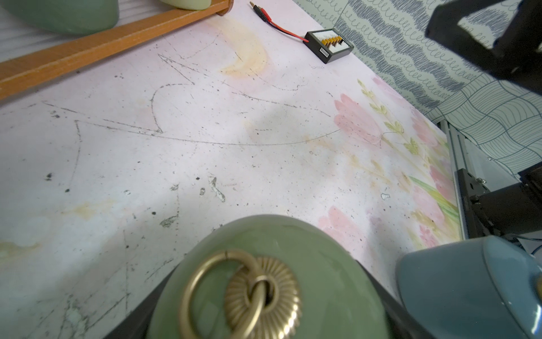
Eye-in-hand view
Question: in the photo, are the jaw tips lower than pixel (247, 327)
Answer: No.

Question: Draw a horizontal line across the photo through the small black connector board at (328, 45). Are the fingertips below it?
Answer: Yes.

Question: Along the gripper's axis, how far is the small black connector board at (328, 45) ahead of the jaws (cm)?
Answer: Looks like 39.4 centimetres.

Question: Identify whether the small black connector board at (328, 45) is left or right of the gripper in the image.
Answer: Right, as far as I can tell.

